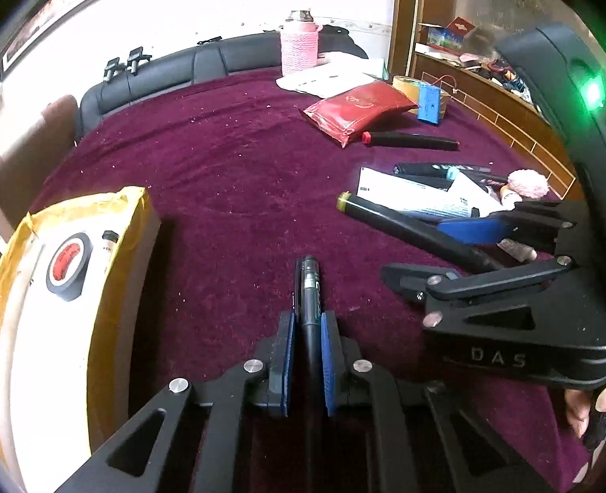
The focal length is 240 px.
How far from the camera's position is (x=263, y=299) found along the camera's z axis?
0.444 ft

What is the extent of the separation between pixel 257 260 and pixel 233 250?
1.9 cm

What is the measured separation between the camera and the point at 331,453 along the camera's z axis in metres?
0.08

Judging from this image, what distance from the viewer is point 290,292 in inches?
5.46

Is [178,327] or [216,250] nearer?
[178,327]

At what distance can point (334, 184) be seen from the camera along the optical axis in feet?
0.66

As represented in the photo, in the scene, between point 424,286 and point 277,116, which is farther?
point 277,116

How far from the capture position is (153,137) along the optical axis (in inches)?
11.34

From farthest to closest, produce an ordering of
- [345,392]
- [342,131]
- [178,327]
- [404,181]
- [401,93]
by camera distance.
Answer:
[401,93]
[342,131]
[404,181]
[178,327]
[345,392]

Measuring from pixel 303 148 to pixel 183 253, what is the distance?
0.526ft

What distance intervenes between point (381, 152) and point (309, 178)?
97mm

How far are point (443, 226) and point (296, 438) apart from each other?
16.6 cm

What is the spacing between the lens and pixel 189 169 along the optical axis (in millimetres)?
220

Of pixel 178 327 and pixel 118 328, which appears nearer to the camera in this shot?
pixel 118 328

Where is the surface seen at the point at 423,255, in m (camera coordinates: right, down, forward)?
(0.084, 0.005, 0.156)

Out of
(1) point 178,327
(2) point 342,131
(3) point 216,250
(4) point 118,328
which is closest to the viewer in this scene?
(4) point 118,328

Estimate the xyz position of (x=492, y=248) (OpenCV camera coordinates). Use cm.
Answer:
(16.1, -0.1, 16.1)

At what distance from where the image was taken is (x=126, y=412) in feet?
0.27

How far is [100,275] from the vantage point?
122mm

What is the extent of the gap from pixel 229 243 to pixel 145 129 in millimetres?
333

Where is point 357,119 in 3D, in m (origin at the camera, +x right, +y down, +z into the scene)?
(0.062, -0.146, 0.249)

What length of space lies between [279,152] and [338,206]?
9.8cm

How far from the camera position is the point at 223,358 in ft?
0.37
